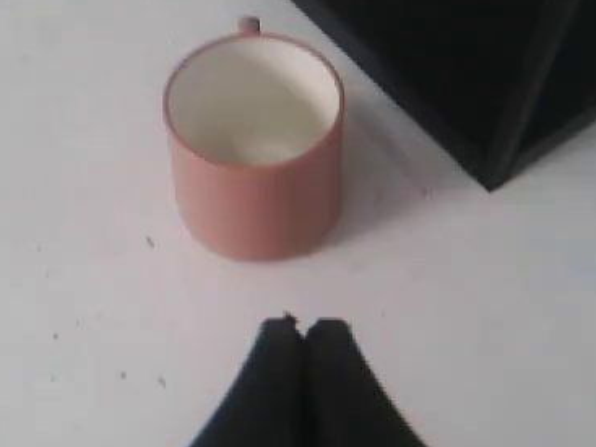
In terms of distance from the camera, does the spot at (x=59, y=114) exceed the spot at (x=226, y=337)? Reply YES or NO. YES
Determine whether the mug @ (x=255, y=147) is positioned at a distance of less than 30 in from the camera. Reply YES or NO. YES
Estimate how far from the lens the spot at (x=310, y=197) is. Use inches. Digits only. 14.5
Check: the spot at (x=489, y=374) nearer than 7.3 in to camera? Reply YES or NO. NO
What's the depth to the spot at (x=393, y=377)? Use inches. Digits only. 14.7
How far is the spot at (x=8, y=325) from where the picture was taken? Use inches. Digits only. 15.1
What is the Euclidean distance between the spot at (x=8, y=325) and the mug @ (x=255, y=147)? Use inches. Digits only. 6.0
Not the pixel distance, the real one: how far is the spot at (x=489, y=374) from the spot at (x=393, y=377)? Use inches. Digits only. 1.7
